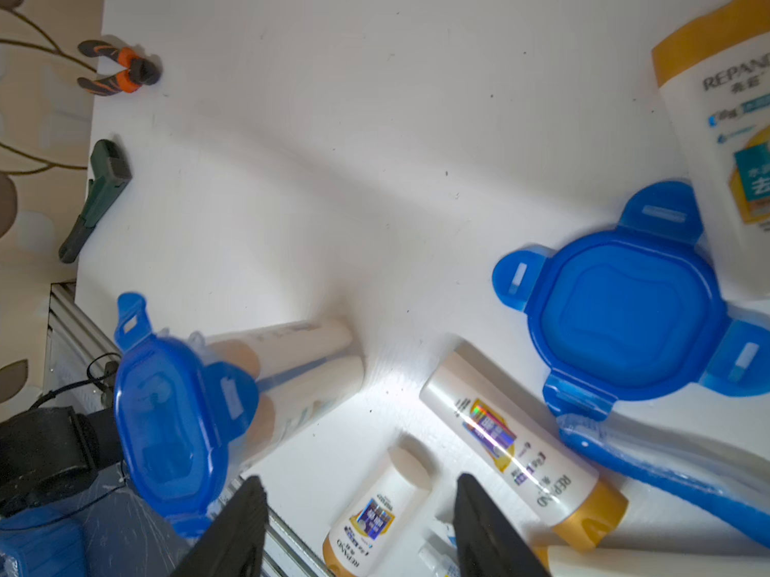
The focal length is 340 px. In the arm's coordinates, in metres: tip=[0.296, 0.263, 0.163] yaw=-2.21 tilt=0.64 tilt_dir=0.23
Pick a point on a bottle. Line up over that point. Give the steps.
Bottle: at (364, 527)
Going straight down, the gripper lands at: (466, 372)
Error right in the picture ~ -0.070 m
Error up in the picture ~ -0.118 m
Picture right, in the arm's axes = (cos(yaw), sin(yaw)) = (cos(-2.21), sin(-2.21)) = (-0.597, -0.803)
Picture up, in the arm's axes = (-sin(yaw), cos(yaw)) = (0.803, -0.597)
Move = error right * picture right + error up * picture up = -0.070 * (-0.597, -0.803) + (-0.118) * (0.803, -0.597) = (-0.053, 0.127) m
Goal = tip + move = (0.296, 0.263) + (-0.053, 0.127) = (0.243, 0.390) m
Length of the move = sqrt((-0.053)**2 + 0.127**2) = 0.138 m
Lined up to begin with (within 0.02 m)? 0.138 >= 0.02, so no
